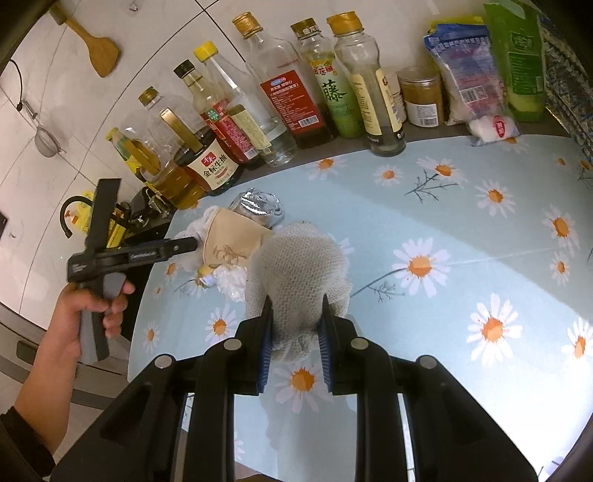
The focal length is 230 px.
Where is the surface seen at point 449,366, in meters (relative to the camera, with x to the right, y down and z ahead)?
(0.132, 0.102, 0.139)

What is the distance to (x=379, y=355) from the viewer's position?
0.07 metres

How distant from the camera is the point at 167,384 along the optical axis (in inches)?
2.06

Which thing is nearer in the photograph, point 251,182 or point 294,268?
point 294,268

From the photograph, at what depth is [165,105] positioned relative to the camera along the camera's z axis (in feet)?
0.96

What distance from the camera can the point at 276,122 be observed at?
1.091ft

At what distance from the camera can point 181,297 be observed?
340 mm

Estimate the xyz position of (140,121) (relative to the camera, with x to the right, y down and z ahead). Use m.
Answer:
(-0.293, -0.238, 0.312)

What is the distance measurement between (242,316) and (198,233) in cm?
11.8

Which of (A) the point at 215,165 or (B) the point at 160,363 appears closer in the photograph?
(B) the point at 160,363

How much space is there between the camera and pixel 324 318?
3.74 inches

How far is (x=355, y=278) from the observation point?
0.22 meters

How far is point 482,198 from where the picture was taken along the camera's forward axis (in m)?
0.19

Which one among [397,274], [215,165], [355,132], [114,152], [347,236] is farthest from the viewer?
[114,152]

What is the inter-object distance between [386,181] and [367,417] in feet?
0.89

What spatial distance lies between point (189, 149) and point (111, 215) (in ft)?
0.73

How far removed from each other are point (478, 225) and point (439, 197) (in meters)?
0.06
